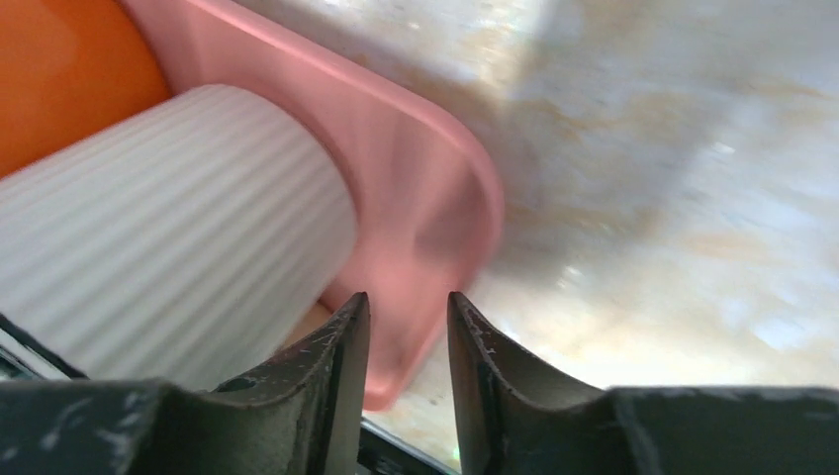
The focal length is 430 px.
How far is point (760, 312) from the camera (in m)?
0.120
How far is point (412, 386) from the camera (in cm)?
25.2
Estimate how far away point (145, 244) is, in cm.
10.0
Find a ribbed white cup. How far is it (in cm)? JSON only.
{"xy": [179, 223], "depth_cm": 10.7}
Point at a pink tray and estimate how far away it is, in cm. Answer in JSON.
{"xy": [412, 160], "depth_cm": 13.6}
